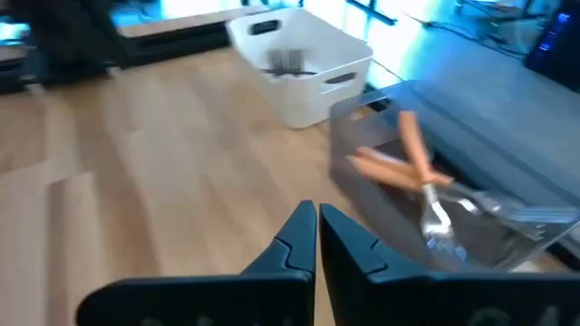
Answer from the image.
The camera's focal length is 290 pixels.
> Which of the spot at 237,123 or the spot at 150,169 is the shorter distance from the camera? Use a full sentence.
Of the two, the spot at 237,123 and the spot at 150,169, the one nearest the camera is the spot at 150,169.
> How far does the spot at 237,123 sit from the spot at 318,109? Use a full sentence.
In the real scene, the spot at 318,109 and the spot at 237,123 are separated by 111mm, point to point.
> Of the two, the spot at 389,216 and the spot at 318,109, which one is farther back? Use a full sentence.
For the spot at 389,216 versus the spot at 318,109, the deeper object is the spot at 318,109.
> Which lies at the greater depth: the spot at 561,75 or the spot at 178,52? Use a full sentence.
Of the spot at 561,75 and the spot at 178,52, the more remote from the camera is the spot at 561,75.
